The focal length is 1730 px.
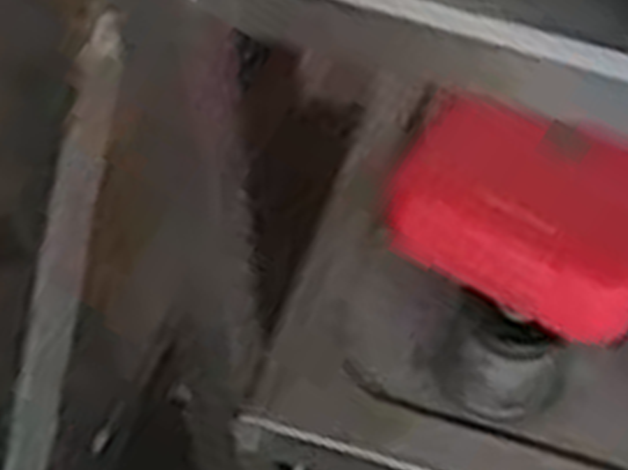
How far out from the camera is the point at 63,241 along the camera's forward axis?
89.2 centimetres

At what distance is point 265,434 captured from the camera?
0.68 m

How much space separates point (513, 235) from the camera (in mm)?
615

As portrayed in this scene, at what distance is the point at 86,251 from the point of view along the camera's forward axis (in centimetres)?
89.5

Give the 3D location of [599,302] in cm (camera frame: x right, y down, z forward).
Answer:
(10.1, 2.4, 61.2)

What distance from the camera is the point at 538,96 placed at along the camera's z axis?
430 millimetres

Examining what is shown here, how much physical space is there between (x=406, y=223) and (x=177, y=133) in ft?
0.75

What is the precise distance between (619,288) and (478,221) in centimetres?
5.5

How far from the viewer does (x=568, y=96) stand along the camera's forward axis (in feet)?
1.40

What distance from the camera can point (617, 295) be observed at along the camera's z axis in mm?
609

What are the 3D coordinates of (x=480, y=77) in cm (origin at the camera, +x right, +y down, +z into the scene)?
(4.1, -3.9, 43.3)

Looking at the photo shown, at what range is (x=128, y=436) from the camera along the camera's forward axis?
1045 millimetres

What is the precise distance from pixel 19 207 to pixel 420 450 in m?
0.55

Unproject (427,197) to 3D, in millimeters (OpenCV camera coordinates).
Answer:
(40, -13, 617)

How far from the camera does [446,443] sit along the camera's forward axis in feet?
2.18
